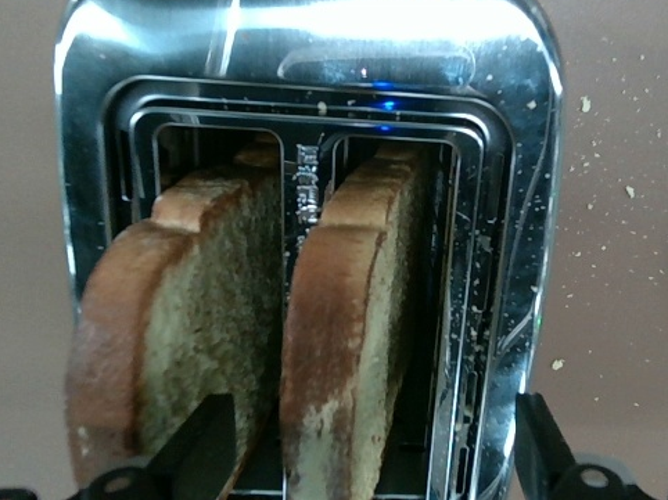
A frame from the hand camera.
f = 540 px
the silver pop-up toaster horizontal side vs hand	left
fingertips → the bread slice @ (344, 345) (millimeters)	49
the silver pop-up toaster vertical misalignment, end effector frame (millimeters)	up: 108
